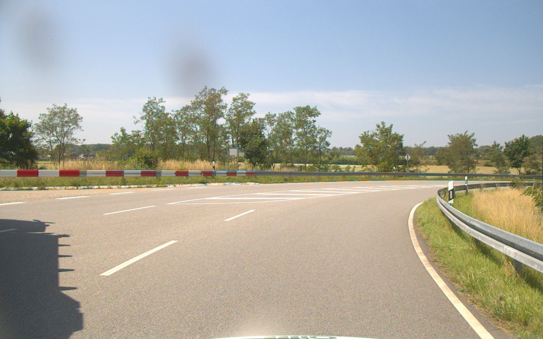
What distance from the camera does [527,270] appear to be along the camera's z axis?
5.95 metres

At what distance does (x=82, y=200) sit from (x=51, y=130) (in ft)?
79.8

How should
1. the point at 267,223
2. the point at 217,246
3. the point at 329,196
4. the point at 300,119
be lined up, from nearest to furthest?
the point at 217,246, the point at 267,223, the point at 329,196, the point at 300,119

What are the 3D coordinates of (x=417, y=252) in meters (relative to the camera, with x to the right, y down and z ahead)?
(2.72, 1.57, 8.77)

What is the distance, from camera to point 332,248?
28.5ft

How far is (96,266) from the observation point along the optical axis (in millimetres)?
6561

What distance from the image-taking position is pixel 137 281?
5812 millimetres

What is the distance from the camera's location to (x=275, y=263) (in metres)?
7.21

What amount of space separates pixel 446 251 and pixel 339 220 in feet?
17.3

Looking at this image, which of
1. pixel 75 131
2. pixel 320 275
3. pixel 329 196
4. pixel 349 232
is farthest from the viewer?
pixel 75 131

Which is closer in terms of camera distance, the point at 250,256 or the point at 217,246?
the point at 250,256

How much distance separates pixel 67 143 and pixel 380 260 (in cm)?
3566

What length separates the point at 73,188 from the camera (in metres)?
22.5

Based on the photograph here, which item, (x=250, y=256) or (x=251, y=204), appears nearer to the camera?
(x=250, y=256)

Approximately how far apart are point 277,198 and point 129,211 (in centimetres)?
820

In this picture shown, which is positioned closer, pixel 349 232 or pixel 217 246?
pixel 217 246

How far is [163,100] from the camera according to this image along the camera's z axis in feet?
126

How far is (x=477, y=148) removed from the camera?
5864 cm

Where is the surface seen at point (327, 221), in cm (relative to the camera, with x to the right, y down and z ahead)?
(147, 151, 1313)

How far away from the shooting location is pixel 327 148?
155 ft

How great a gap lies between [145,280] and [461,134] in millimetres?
57315

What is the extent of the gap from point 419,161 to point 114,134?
117 ft

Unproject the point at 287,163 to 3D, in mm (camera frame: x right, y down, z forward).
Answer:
(1084, -286, 44000)
